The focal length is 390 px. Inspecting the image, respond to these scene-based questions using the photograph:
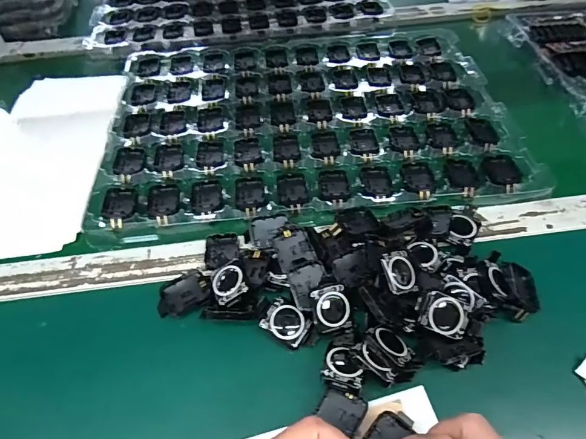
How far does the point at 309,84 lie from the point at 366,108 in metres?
0.091

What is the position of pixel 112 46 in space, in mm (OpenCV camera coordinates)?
(-279, -268, 597)

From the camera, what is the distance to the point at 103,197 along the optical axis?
41.2 centimetres

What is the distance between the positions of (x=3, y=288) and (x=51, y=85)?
35.3cm

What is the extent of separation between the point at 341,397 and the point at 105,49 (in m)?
0.599

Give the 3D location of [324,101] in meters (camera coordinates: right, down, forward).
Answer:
(0.041, -0.155, 0.508)

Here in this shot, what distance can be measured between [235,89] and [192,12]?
23.0 cm

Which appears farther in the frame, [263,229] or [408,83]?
[408,83]

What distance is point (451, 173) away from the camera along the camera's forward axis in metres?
0.426

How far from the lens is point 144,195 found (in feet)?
1.360

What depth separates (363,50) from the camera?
0.578m

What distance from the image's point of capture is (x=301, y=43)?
23.33 inches

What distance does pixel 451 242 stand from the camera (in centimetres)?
37.1

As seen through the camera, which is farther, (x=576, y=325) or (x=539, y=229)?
(x=539, y=229)

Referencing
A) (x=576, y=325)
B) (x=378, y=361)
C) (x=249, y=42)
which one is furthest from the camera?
(x=249, y=42)

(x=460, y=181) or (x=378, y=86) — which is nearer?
(x=460, y=181)

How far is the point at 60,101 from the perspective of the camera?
22.61 inches

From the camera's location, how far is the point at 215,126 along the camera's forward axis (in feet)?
1.590

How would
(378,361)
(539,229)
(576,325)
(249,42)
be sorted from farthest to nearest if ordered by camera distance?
(249,42) → (539,229) → (576,325) → (378,361)

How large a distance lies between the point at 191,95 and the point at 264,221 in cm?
24.4

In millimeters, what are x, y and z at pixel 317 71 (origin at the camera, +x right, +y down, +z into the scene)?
(35, -212, 552)

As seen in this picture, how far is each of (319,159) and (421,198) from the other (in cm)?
12.1

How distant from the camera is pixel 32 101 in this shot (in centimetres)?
55.3
